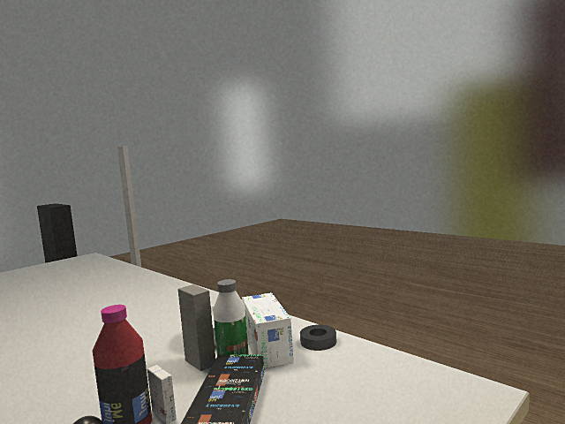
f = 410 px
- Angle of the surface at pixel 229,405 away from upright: 90°
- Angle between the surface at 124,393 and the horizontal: 90°
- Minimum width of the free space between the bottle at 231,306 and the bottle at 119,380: 0.133 m
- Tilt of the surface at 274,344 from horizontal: 90°
